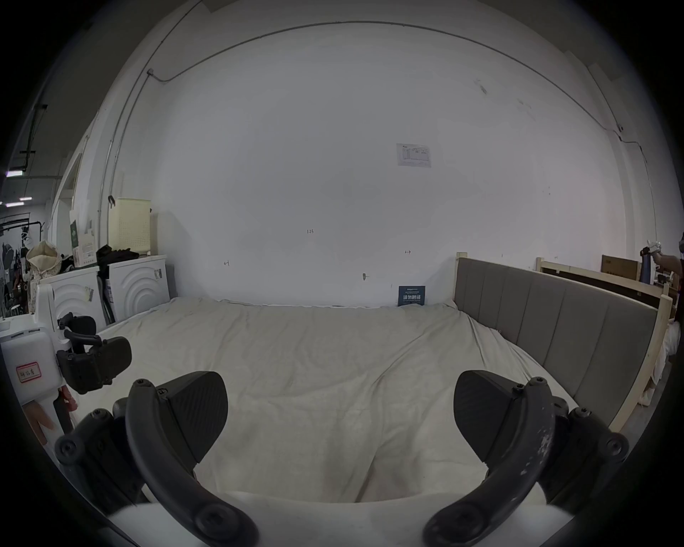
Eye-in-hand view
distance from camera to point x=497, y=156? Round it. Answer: 104cm
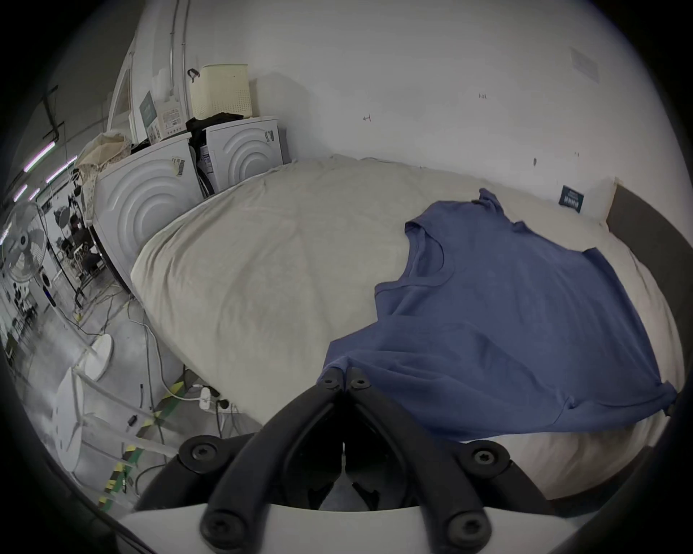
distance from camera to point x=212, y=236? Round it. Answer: 42cm
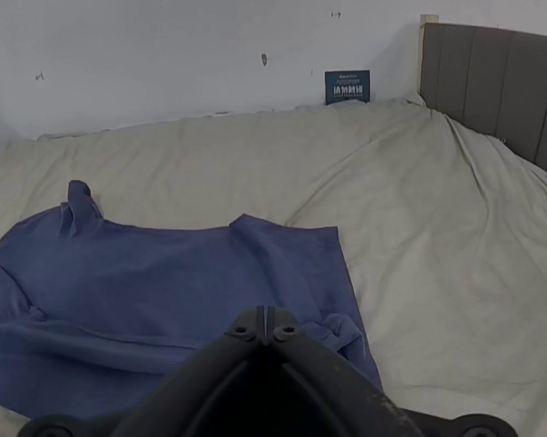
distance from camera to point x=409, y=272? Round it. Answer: 37cm
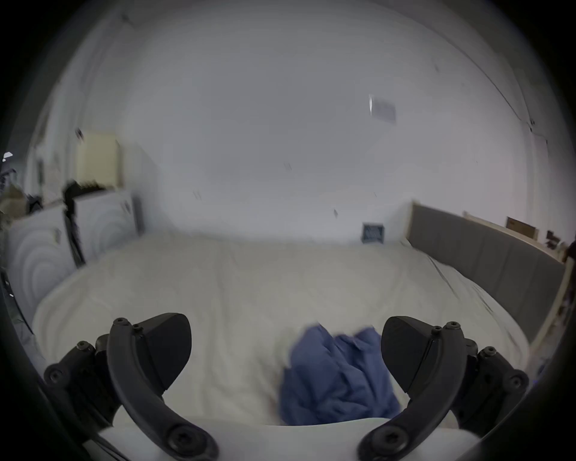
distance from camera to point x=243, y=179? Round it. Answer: 107cm
